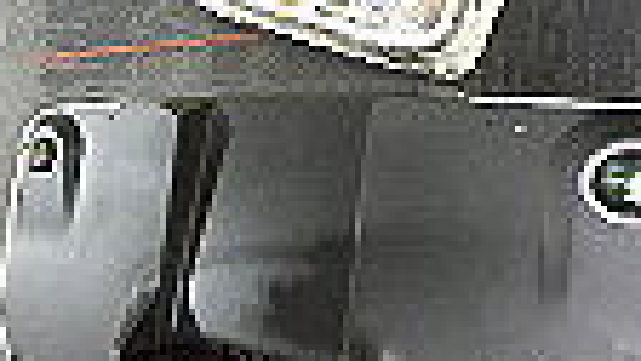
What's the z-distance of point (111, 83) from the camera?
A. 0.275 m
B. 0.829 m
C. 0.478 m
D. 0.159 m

B.

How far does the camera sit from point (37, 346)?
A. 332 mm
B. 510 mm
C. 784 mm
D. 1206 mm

B.

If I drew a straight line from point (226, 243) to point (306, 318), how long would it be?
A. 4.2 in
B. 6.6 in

A.

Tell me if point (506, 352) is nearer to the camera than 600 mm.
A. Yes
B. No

A.

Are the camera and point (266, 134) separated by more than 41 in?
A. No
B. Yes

A.

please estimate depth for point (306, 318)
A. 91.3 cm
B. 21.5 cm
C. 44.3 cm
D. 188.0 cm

C.

